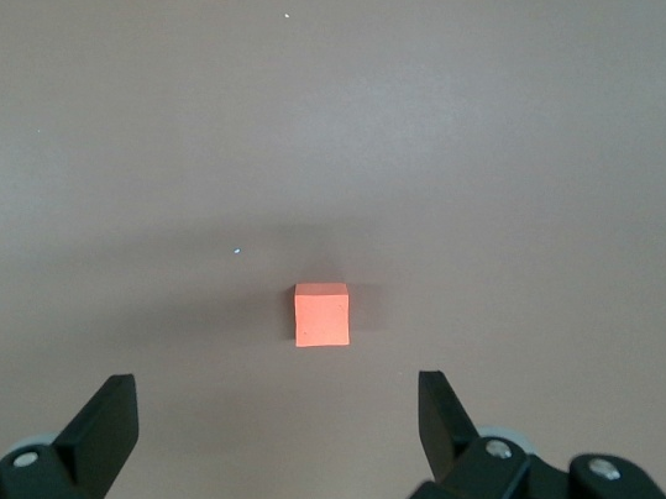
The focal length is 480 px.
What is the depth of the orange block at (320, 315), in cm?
54.1
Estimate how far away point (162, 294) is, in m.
0.61
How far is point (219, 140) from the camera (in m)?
0.59
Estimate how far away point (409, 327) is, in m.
0.61
